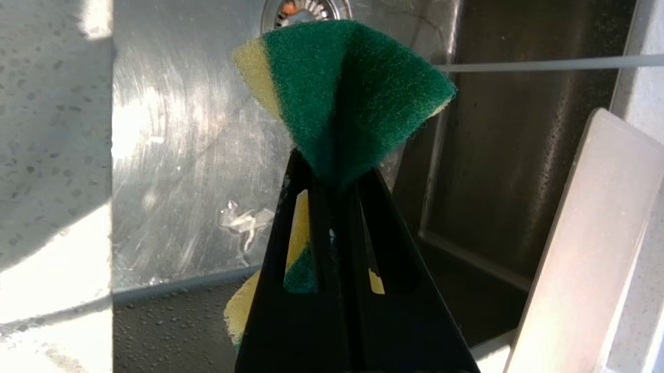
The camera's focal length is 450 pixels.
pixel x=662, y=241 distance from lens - 62.3 centimetres
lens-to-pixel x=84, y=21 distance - 14.7 centimetres
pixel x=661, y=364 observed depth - 64.2 centimetres
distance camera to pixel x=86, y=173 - 16.1 centimetres
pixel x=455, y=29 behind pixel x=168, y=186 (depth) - 17.7 centimetres
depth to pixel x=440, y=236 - 64.4 centimetres
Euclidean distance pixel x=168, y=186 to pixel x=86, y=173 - 25.7 centimetres
